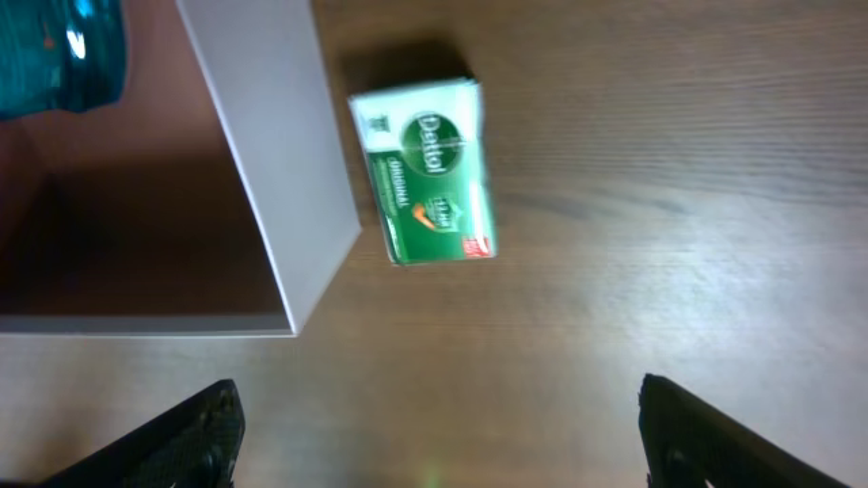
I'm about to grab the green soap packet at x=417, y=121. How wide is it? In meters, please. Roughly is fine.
It's about 0.05 meters across.
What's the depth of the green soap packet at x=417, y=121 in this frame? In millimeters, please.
Around 190 millimeters.
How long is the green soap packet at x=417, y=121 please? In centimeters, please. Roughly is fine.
Roughly 8 centimeters at its longest.
